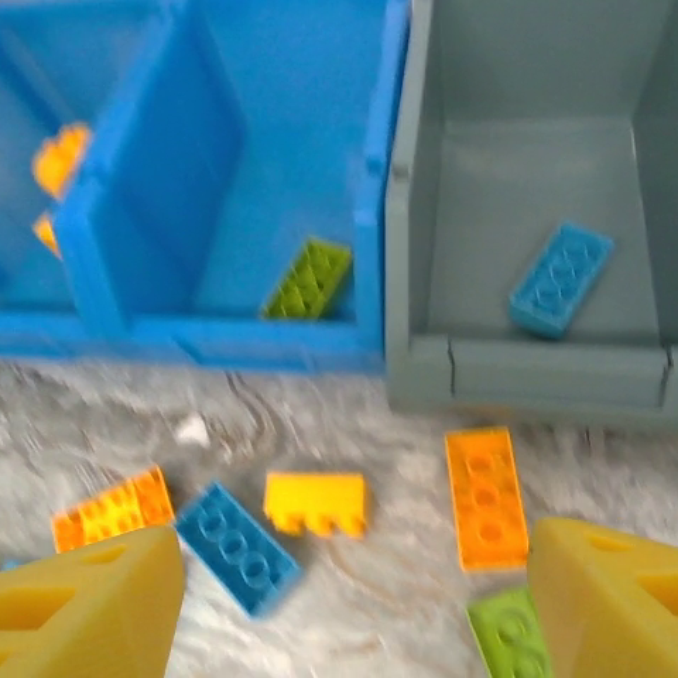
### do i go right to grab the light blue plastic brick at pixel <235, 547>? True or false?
False

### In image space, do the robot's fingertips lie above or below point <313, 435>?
Below

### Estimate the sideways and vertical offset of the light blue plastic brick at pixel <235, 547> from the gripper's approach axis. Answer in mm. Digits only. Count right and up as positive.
-56, -136

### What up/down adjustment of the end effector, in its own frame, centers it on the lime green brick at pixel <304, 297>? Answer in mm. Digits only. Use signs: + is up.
-44

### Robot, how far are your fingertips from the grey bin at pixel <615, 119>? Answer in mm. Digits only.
384

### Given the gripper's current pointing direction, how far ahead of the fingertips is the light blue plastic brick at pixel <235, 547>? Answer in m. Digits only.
0.13

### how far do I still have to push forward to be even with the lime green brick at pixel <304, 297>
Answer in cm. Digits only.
24

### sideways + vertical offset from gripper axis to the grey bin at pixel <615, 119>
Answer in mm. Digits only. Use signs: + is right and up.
183, 49

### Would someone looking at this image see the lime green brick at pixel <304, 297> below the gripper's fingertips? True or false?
False

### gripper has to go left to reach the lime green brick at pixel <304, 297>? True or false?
True

